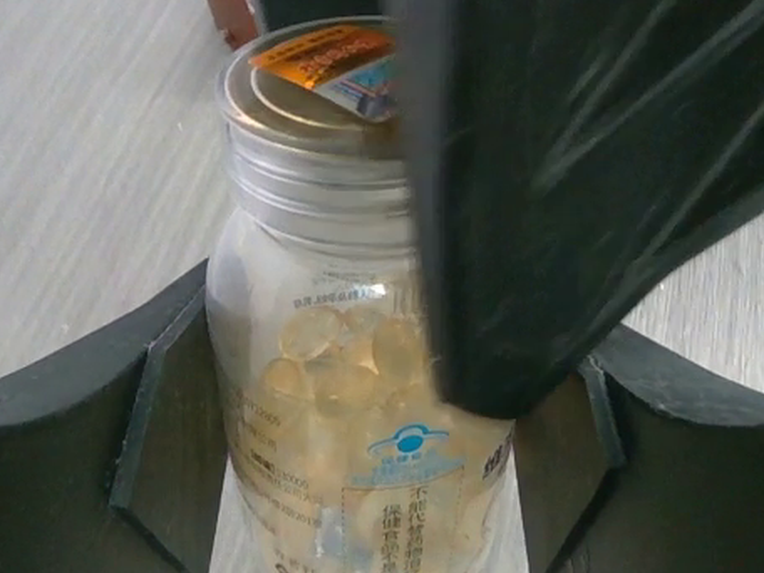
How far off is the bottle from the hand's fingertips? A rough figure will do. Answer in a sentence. Right now, the bottle is 5 cm from the gripper tips.
